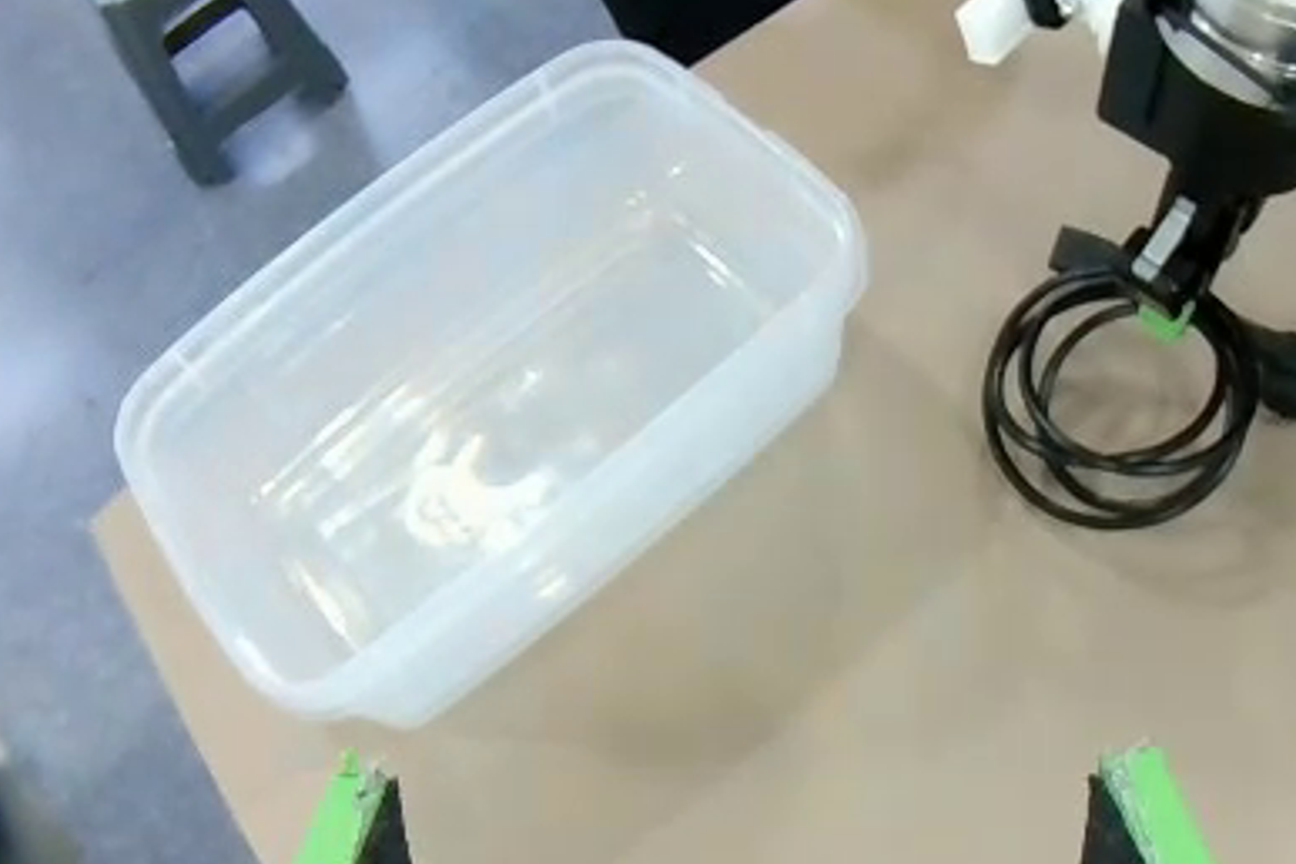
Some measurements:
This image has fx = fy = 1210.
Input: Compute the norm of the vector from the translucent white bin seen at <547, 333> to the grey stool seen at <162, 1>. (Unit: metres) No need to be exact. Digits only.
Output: 1.48
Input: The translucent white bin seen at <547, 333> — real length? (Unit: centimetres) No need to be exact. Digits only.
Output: 33
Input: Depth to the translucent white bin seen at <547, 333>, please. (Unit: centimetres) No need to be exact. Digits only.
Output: 65
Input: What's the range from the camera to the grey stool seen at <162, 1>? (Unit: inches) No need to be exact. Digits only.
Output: 66
